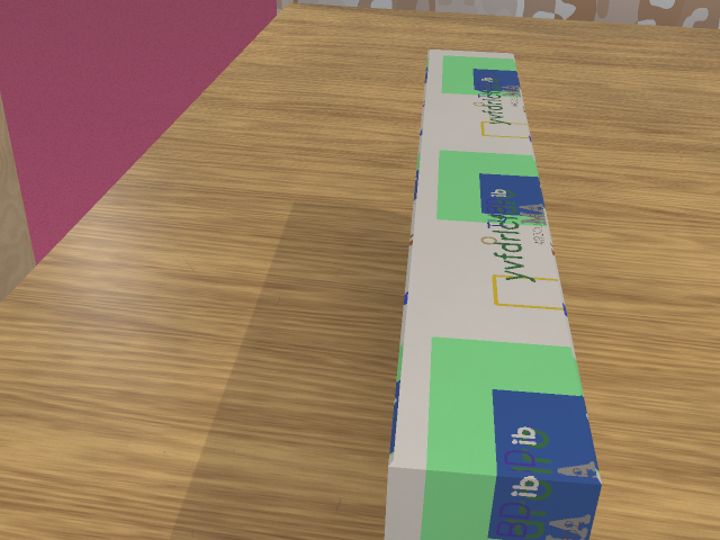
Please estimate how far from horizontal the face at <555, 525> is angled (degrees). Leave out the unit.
90
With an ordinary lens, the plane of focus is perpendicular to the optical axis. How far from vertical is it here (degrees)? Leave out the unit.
31
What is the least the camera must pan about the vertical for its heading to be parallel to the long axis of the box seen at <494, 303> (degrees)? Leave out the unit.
5
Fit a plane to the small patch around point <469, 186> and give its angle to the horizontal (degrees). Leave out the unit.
0
